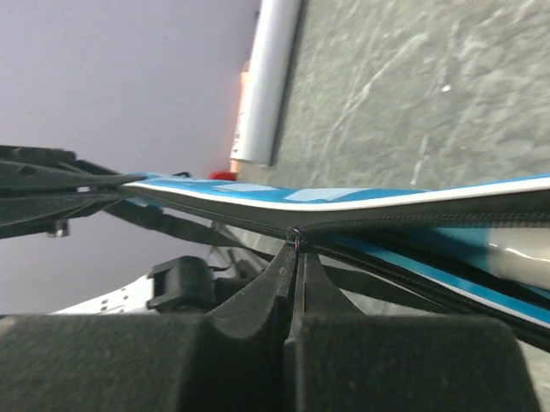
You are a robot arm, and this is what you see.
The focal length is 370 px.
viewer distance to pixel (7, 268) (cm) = 71
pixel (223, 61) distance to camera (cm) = 78
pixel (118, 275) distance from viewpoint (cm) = 79
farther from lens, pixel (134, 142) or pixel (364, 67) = pixel (134, 142)
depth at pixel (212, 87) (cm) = 78
